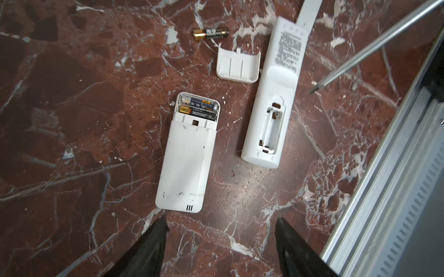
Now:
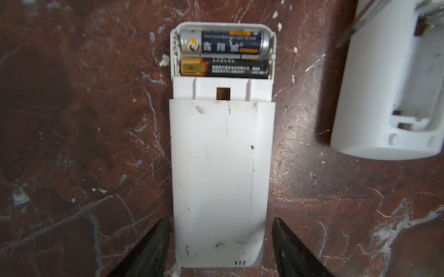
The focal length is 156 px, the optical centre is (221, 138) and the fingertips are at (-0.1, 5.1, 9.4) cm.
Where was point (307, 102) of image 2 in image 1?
[233, 136]
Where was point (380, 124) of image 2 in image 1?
[254, 147]
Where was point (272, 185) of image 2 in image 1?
[212, 173]
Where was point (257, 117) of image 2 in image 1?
[208, 135]
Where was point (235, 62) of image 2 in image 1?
[202, 111]
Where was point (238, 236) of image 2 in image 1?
[191, 190]
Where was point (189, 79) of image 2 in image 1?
[182, 114]
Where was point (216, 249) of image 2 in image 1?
[178, 196]
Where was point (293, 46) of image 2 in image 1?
[229, 111]
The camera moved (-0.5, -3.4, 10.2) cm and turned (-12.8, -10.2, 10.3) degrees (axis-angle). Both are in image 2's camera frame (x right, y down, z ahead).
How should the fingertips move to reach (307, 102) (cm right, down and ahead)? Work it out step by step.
Match in image 1: (233, 136)
Lens distortion: small
Corrected for the turn = (233, 136) rotated by (12.8, 10.2, -10.3) degrees = (259, 95)
Shift in x = 259 - 307 = -48 px
Pixels from centre = 259 - 221 = 38 px
Depth = (focal length × move right - pixels from centre × move ahead) / shift = (156 × (-0.5) - 38 × 10.2) / (-48) = (-78 - 387.6) / (-48) = -465.6 / (-48) = 9.7 cm
Right of the camera = (x - centre x) × depth / focal length = (307 - 221) × 9.7 / 156 = 5.3 cm
Down from the camera = (y - centre y) × depth / focal length = (102 - 138) × 9.7 / 156 = -2.2 cm
Offset = (right, down, depth) - fingertips = (5.3, -2.2, 9.7) - (-0.1, 5.1, 9.4) = (5.4, -7.3, 0.3) cm
Would closing now pinch that exact spot? no
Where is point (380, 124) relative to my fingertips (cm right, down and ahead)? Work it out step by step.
Match in image 1: (254, 147)
Lens distortion: small
Corrected for the turn = (254, 147) rotated by (12.8, 10.2, -10.3) degrees = (283, 102)
Shift in x = 283 - 380 = -97 px
Pixels from centre = 283 - 221 = 62 px
Depth = (focal length × move right - pixels from centre × move ahead) / shift = (156 × (-0.5) - 62 × 10.2) / (-97) = (-78 - 632.4) / (-97) = -710.4 / (-97) = 7.3 cm
Right of the camera = (x - centre x) × depth / focal length = (380 - 221) × 7.3 / 156 = 7.4 cm
Down from the camera = (y - centre y) × depth / focal length = (124 - 138) × 7.3 / 156 = -0.7 cm
Offset = (right, down, depth) - fingertips = (7.4, -0.7, 7.3) - (-0.1, 5.1, 9.4) = (7.5, -5.8, -2.1) cm
Would closing now pinch that exact spot? no
